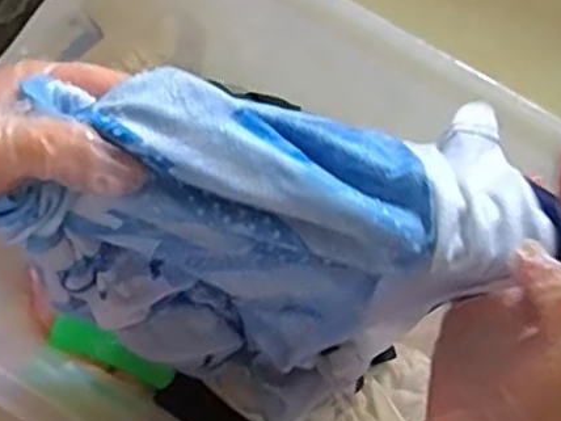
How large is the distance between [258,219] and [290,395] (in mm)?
366

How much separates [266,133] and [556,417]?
157 millimetres

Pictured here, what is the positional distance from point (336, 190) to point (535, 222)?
0.08m

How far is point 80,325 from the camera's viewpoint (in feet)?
2.22

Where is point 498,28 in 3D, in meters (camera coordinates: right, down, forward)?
(0.246, -0.206, 0.867)

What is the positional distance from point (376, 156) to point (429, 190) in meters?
0.03

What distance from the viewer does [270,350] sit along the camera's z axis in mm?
609

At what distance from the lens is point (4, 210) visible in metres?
0.32

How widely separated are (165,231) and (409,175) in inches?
4.22

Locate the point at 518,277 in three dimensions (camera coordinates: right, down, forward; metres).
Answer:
(0.093, 0.026, 0.302)

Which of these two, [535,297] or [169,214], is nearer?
[535,297]

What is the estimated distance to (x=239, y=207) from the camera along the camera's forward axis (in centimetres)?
32.9

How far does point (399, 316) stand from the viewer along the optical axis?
54.1 cm

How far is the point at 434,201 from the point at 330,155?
0.152 feet

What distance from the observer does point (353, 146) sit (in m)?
0.33

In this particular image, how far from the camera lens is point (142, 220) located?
342 millimetres

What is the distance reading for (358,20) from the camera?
1.917 ft

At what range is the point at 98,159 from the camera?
309 mm

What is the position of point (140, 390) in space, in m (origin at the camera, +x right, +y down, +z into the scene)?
(-0.113, 0.148, 0.692)
